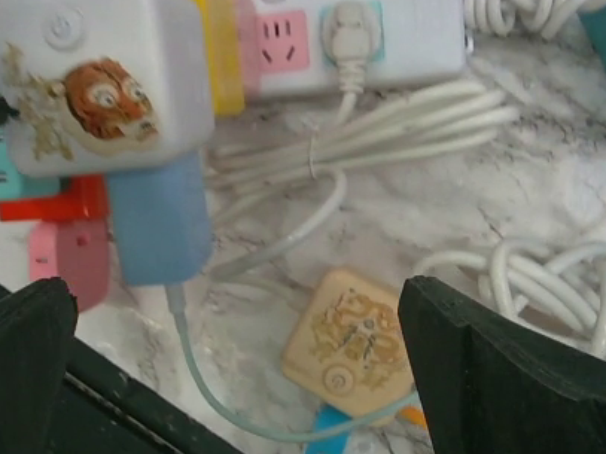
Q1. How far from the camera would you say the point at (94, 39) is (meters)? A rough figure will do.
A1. From where the picture was taken, the point at (94, 39) is about 0.16 m away.

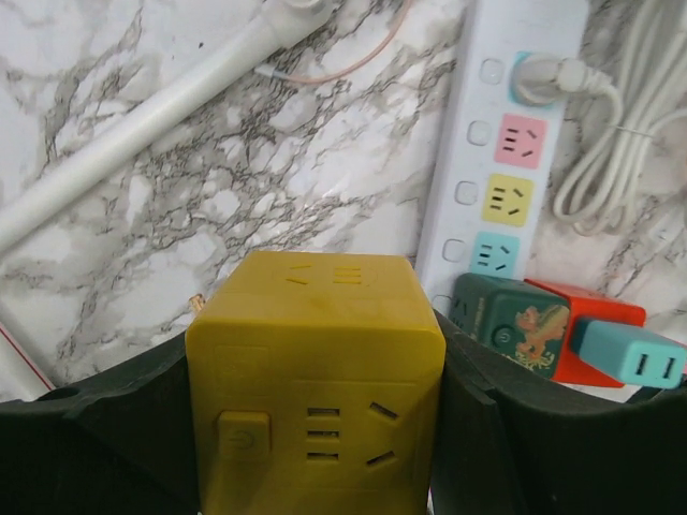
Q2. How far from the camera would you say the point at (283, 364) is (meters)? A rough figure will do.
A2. From where the picture was taken, the point at (283, 364) is about 0.09 m away.

